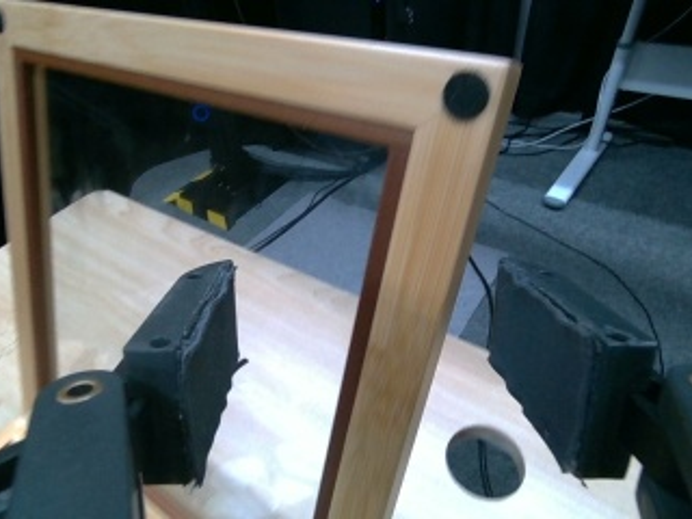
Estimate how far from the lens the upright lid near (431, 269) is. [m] 0.122 m
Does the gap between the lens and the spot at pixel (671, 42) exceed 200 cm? no
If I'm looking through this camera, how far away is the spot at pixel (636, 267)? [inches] 52.2 in
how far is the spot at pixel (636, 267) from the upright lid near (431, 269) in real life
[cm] 143.3 cm
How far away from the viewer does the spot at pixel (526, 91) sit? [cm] 188.5 cm
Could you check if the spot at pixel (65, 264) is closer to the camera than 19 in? yes
